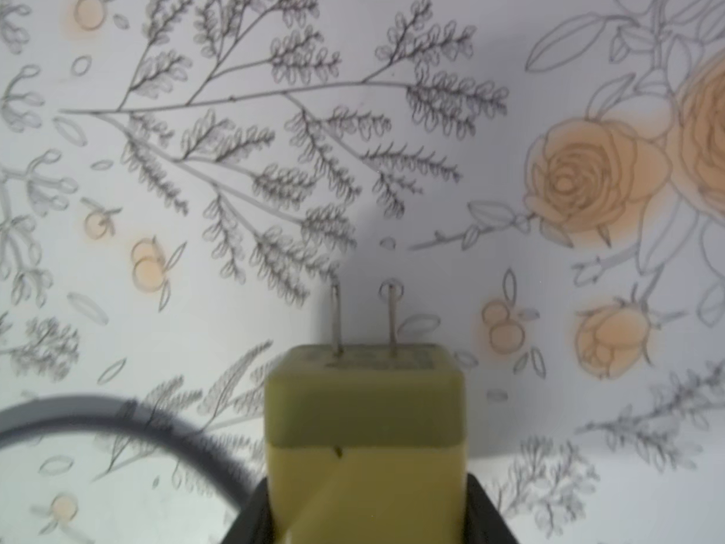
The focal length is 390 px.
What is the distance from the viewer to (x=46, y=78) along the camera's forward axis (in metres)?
0.112

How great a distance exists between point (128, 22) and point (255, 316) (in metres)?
0.083

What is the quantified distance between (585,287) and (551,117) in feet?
0.132

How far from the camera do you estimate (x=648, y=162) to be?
0.096 m

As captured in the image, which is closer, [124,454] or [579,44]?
[579,44]

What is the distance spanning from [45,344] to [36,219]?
34 mm

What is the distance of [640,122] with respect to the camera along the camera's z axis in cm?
9.5

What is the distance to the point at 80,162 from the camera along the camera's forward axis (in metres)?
0.112

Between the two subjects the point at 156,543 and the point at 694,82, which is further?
the point at 156,543

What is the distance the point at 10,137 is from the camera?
0.114m

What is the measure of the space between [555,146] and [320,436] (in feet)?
0.276

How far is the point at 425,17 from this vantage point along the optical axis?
0.327 ft

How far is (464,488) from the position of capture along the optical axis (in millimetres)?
78

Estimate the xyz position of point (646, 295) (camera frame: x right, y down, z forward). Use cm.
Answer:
(7.1, 0.5, 9.8)

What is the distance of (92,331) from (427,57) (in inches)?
4.65

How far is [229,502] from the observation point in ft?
0.372

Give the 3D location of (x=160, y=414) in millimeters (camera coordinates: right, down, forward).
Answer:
(-59, 39, 114)

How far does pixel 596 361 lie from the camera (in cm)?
10.0

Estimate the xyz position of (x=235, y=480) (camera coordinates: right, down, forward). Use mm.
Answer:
(-37, 56, 113)
